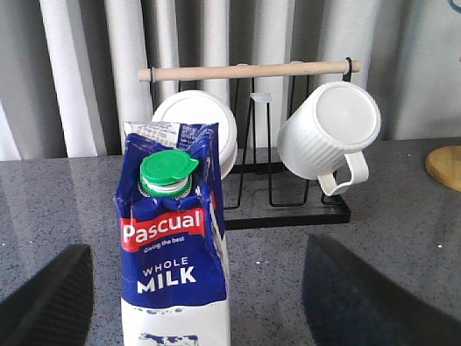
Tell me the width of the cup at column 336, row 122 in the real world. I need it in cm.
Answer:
11.3 cm.
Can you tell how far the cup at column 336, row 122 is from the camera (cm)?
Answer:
42.2 cm.
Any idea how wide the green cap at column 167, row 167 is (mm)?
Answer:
30 mm.
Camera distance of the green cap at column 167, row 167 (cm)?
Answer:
24.5 cm.
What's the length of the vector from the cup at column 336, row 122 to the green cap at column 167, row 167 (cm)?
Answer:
23.5 cm.
